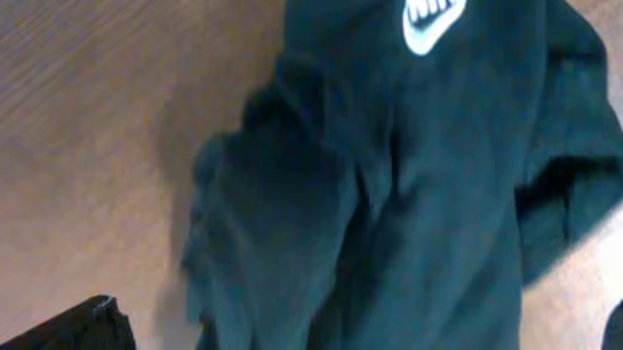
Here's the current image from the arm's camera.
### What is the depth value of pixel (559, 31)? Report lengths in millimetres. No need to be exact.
Along the camera's viewing axis, pixel (559, 31) is 178mm out.

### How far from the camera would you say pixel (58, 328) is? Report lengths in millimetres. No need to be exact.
The depth of pixel (58, 328) is 83mm.

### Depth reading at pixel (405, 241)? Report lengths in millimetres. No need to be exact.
Relative to the camera, pixel (405, 241) sits at a depth of 171mm.

